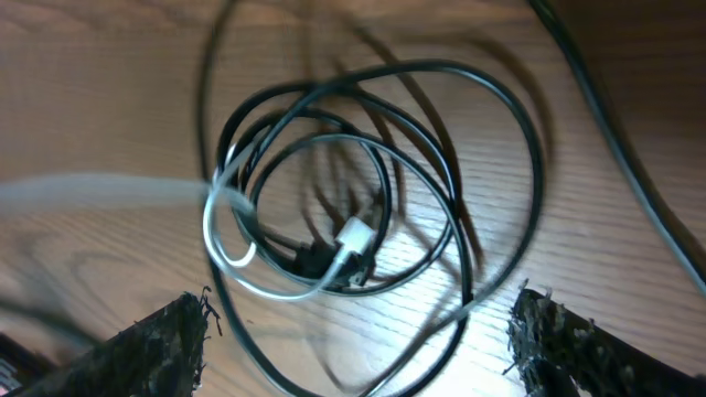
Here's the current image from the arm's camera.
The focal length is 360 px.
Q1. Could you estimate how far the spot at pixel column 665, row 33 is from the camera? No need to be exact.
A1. Approximately 12 cm.

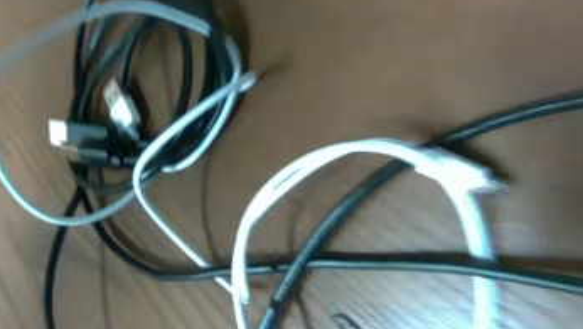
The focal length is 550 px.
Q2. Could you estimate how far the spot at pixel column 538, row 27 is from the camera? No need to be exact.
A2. Approximately 16 cm.

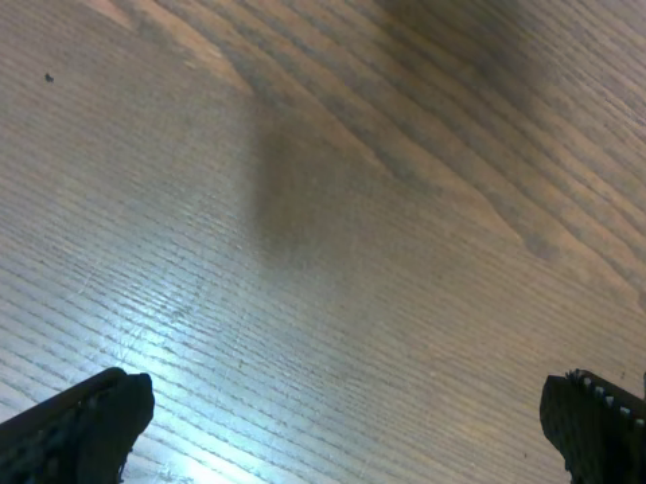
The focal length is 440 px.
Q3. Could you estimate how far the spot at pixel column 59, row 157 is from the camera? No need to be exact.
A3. Approximately 20 cm.

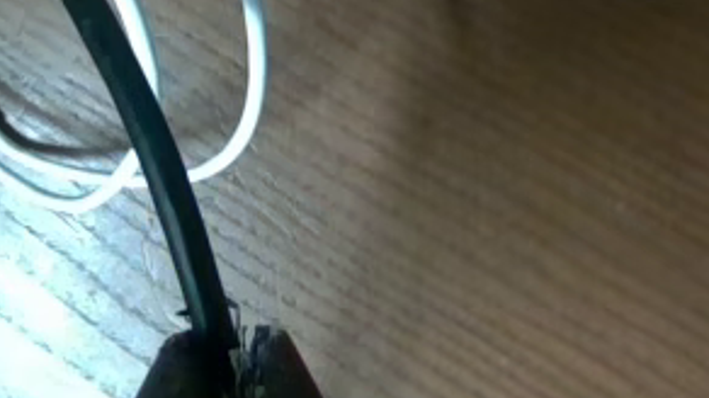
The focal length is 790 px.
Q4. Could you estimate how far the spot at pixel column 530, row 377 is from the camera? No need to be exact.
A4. Approximately 18 cm.

